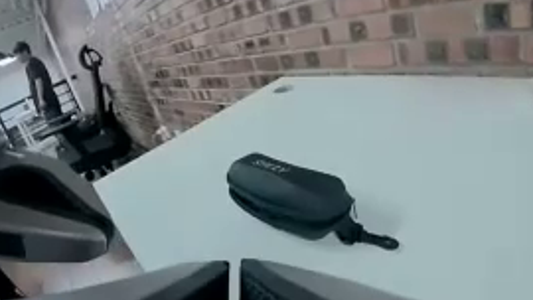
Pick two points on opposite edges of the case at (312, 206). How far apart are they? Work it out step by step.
True size ≈ 6.8 cm
Endpoints: (303, 238), (323, 172)
Apparent size = sqrt((323 - 303)^2 + (238 - 172)^2) = 69 px
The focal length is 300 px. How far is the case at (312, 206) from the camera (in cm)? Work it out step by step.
Distance = focal length * true size / apparent size = 300 * 6.8 / 69 = 29.6 cm
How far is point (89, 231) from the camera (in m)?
0.15
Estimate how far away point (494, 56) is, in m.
0.42
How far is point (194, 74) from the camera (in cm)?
134.1
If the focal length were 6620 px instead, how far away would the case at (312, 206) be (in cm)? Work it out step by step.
Distance = focal length * true size / apparent size = 6620 * 6.8 / 69 = 652.4 cm
